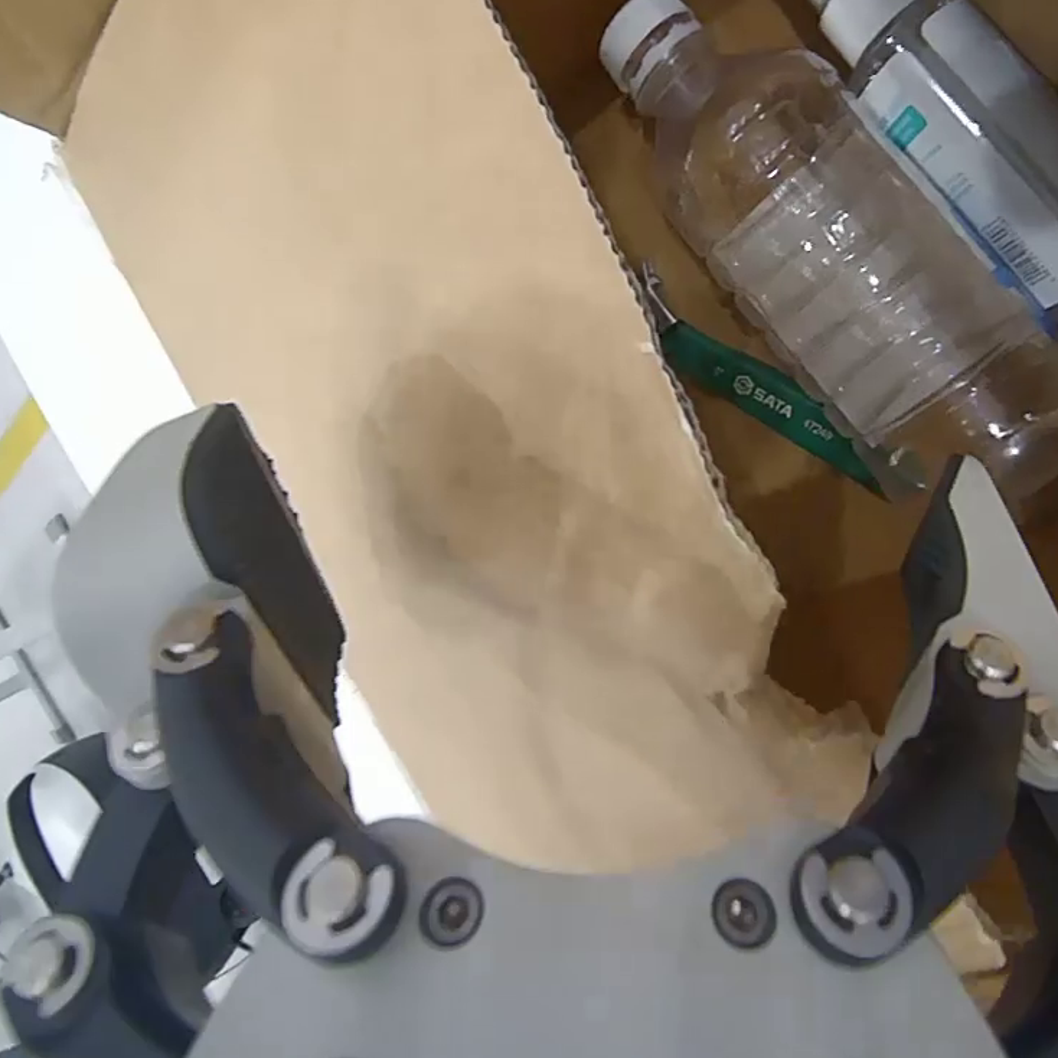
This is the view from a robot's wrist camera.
> Please tell me the depth of the bottle seen at (865, 280) as seen from the camera. Use inches. Roughly is fine. Digits only.
7
> The bottle seen at (865, 280) length? Use inches. Roughly is fine. Digits only.
7
> Does the width of the bottle seen at (865, 280) exceed 4.8 inches? True or false?
False.
